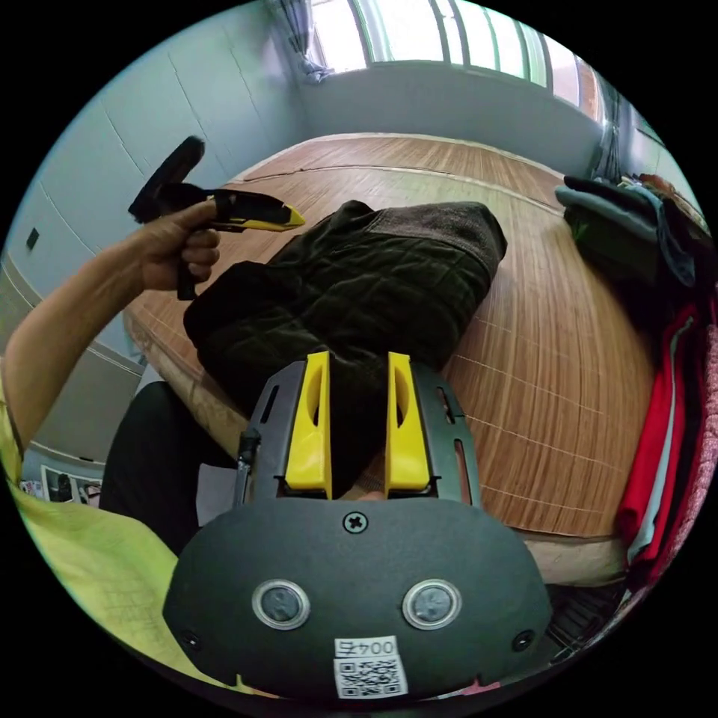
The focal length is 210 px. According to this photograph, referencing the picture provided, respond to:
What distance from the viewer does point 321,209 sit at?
40.7cm

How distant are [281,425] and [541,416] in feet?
0.915

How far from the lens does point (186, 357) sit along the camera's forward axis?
293 mm

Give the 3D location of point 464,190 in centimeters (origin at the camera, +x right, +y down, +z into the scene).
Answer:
(27.6, -46.4, 39.2)

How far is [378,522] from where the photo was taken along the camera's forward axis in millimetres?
44

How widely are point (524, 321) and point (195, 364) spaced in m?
0.517

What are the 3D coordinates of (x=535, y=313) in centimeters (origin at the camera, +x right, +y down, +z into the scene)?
(26.8, -8.1, 24.5)

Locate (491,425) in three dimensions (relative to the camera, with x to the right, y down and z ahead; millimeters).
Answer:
(146, 66, 200)

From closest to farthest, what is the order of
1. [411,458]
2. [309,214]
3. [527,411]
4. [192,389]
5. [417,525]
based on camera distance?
[417,525], [411,458], [527,411], [192,389], [309,214]

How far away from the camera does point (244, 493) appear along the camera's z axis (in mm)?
55

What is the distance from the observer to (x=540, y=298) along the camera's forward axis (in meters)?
0.252

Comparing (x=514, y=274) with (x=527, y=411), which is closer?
(x=527, y=411)

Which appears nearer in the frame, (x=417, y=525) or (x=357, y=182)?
(x=417, y=525)

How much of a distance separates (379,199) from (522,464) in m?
0.563

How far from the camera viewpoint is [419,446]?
0.070 metres

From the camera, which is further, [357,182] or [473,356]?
[357,182]

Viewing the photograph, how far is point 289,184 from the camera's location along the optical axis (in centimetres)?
52.4

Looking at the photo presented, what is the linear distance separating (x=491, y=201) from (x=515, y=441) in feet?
1.818

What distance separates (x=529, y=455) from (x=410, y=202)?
0.517 meters

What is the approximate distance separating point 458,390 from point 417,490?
0.186 metres

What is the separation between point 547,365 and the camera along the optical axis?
0.701 feet

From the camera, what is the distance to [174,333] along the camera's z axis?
32.5cm

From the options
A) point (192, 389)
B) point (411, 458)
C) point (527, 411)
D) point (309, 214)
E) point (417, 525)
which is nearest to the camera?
point (417, 525)
